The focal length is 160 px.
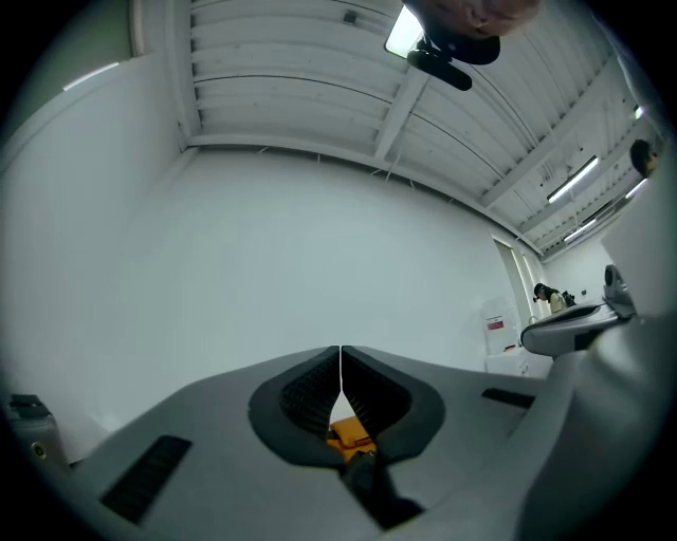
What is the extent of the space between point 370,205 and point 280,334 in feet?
3.75

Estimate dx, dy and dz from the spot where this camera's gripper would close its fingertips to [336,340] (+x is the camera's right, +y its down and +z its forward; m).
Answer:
(-0.017, 0.303, 0.659)

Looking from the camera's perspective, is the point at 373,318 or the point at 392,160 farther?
the point at 392,160

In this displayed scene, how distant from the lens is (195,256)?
2.397 ft

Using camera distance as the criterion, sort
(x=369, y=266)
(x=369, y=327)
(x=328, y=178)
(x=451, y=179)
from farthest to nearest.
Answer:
(x=451, y=179) → (x=328, y=178) → (x=369, y=266) → (x=369, y=327)

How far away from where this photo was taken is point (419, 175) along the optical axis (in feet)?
4.63

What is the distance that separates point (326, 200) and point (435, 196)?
142.3 cm

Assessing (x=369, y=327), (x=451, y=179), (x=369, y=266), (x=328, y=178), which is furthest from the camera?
(x=451, y=179)

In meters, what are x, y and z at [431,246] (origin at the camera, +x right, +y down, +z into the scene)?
(0.789, -0.205, 1.247)

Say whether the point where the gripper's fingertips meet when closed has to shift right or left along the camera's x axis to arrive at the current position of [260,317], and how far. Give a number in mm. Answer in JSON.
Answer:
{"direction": "left", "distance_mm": 389}

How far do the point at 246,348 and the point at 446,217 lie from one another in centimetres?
210.1

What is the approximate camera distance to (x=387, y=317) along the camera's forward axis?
892mm

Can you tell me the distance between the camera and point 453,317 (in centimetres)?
101.7

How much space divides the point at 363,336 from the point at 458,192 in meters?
1.98

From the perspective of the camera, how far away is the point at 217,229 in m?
0.83

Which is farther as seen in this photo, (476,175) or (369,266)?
(476,175)

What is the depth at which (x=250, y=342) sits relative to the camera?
658 mm

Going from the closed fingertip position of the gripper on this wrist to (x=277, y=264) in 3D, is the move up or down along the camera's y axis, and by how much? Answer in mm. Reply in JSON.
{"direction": "up", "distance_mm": 87}

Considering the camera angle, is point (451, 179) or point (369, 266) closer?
point (369, 266)

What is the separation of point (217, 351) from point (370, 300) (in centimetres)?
84.3

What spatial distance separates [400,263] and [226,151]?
1.88 metres

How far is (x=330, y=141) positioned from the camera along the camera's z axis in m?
1.23

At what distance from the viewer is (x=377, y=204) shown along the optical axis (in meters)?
1.28

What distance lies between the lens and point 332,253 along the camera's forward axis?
3.200 feet

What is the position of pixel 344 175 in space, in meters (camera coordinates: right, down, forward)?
(0.051, -0.872, 1.338)

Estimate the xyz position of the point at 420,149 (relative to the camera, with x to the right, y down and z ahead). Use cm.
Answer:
(83.1, -123.6, 128.8)

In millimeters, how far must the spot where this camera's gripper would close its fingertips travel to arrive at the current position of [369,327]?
794
